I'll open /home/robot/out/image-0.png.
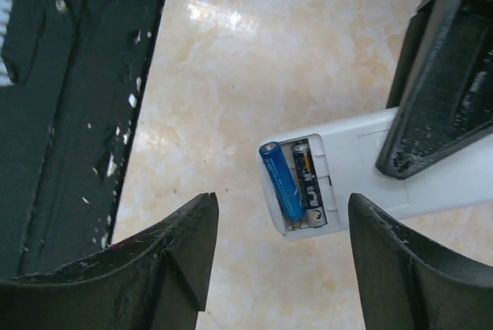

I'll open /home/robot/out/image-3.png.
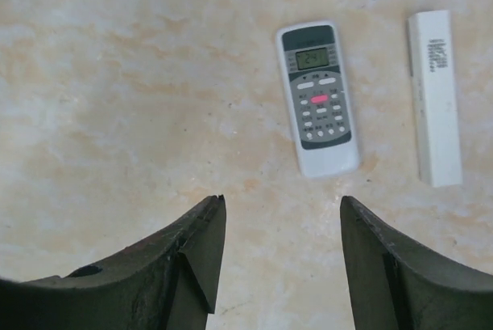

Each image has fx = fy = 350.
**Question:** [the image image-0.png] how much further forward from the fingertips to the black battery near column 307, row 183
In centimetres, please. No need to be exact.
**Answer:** 2 centimetres

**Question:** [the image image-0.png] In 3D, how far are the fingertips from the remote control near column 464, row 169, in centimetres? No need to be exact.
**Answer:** 9 centimetres

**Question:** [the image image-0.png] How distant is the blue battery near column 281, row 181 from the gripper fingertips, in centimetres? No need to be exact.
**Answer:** 2 centimetres

